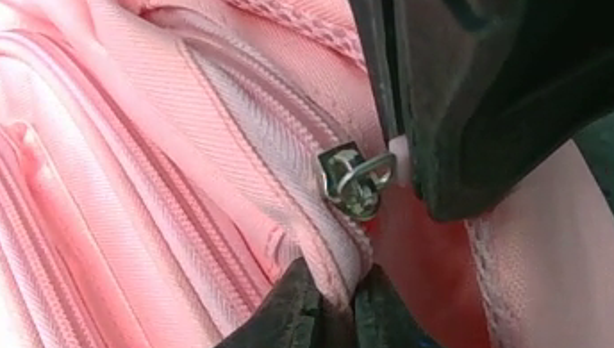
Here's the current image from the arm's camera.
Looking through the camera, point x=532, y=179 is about 140 millimetres away.
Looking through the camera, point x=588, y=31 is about 88 millimetres away.
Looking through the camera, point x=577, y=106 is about 104 millimetres away.
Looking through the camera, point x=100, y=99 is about 163 millimetres away.
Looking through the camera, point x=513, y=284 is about 136 millimetres away.
